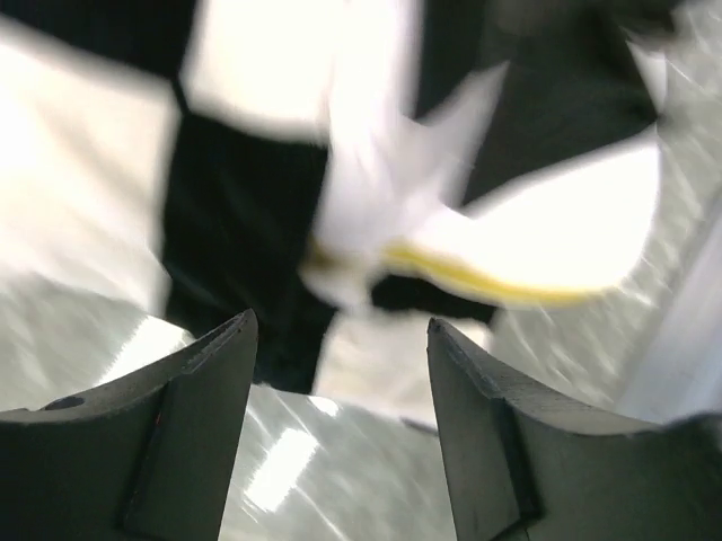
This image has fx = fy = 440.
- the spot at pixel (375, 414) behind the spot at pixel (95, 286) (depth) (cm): 4.5
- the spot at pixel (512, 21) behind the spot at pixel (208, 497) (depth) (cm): 2.0
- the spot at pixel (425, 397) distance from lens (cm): 32.5
